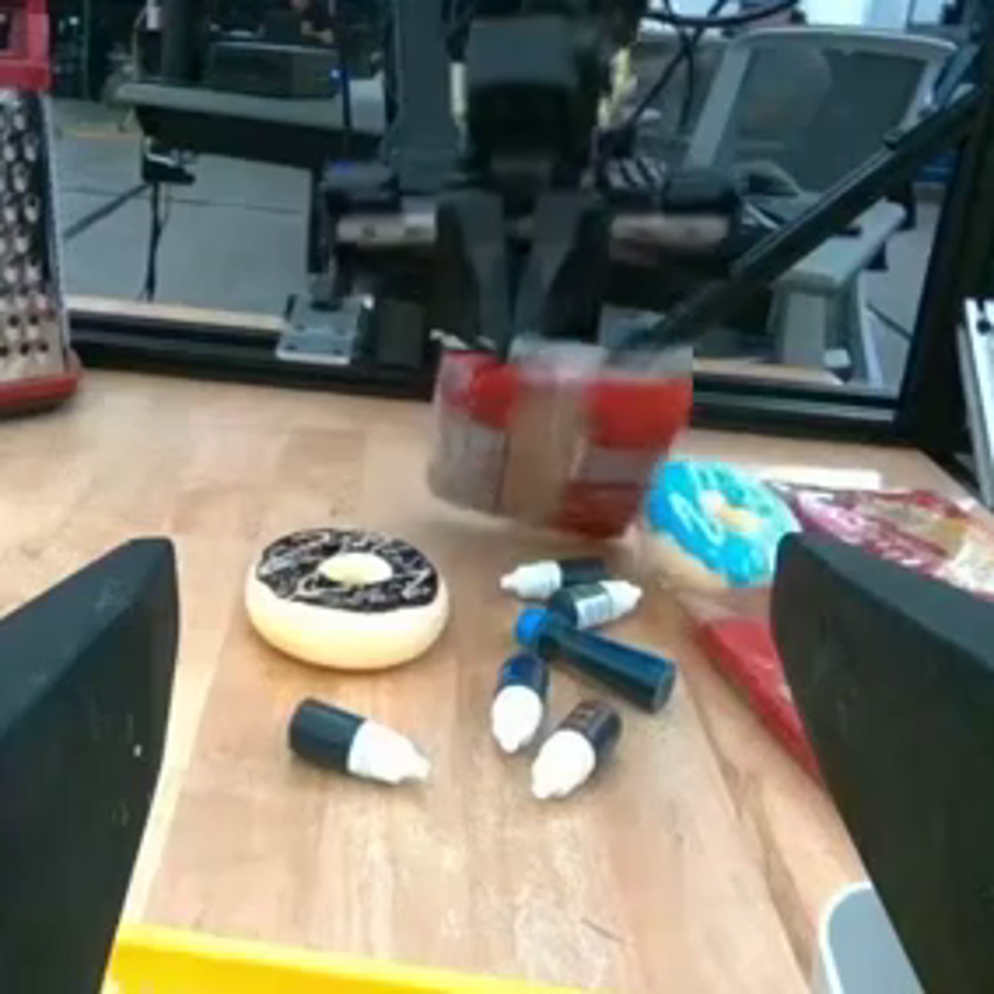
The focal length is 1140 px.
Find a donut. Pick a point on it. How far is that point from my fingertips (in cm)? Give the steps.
Where the fingertips would meet: pixel (471, 574), depth ≈ 11.0 cm
Donut: pixel (344, 589), depth ≈ 45.0 cm
Ahead = object depth − fingertip depth = 45.0 − 11.0 = 34.0 cm
Right of the fingertips ≈ -1.9 cm
Down from the fingertips ≈ 6.6 cm
Straight-line distance = √(ahead² + right² + down²) = √(34.0² + (-1.9)² + 6.6²) = 34.7 cm
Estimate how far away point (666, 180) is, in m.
0.484
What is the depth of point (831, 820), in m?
0.383
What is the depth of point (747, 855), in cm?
36.3
